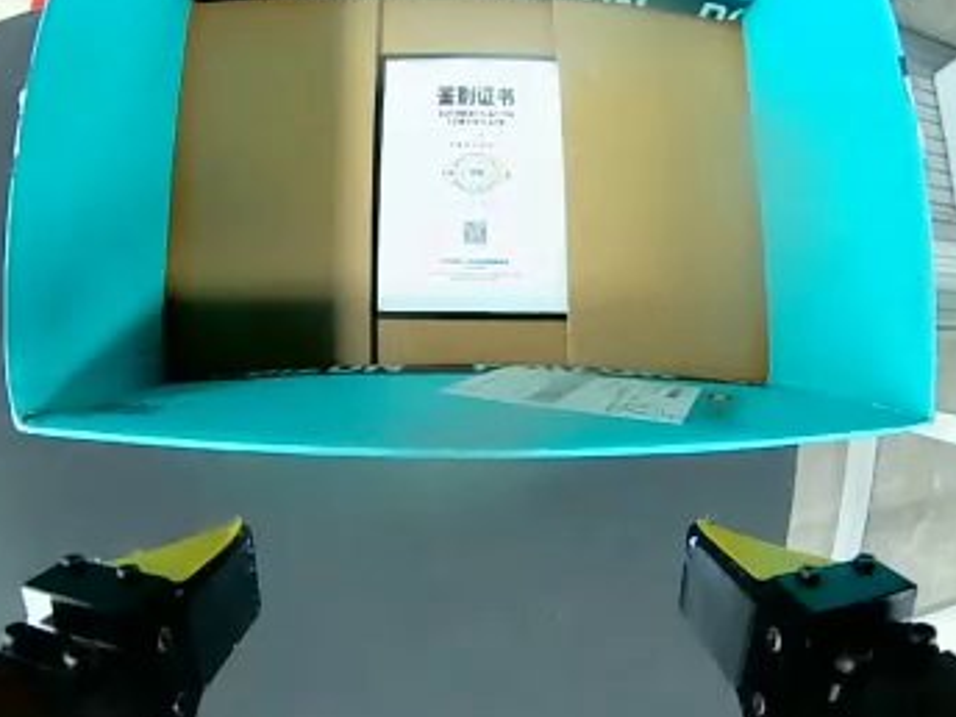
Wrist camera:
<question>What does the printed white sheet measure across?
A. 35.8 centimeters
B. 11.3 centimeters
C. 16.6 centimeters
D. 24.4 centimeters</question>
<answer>B. 11.3 centimeters</answer>
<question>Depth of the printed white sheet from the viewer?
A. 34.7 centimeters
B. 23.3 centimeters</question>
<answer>A. 34.7 centimeters</answer>
